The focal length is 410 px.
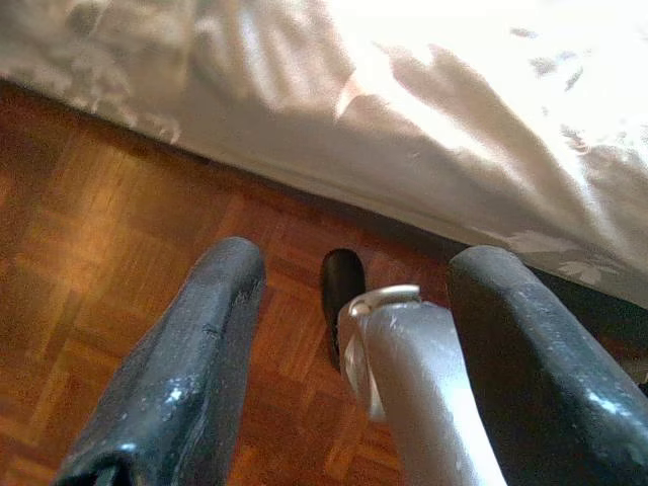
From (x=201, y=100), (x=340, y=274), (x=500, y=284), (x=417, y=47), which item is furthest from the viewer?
(x=340, y=274)

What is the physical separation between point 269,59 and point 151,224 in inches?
19.21

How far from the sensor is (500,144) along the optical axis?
0.883ft

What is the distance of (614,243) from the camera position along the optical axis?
0.300 meters

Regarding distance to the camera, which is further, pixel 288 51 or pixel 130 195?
pixel 130 195

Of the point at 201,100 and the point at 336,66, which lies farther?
the point at 201,100

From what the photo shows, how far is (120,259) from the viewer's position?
0.676 meters

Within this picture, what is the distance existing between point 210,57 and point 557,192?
10.02 inches

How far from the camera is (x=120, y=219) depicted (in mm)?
678

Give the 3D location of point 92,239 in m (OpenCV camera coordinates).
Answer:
(-0.378, -0.004, 0.677)

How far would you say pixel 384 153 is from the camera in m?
0.292

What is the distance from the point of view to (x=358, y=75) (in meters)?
0.262

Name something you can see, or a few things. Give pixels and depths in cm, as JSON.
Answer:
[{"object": "wooden floor", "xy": [101, 253], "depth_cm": 67.7}]

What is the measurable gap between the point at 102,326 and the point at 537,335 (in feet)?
2.416

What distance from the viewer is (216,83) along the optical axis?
11.32 inches

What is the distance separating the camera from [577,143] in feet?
0.866

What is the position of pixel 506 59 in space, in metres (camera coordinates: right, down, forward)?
(0.119, -0.116, 0.257)

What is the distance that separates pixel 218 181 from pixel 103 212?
0.641 feet
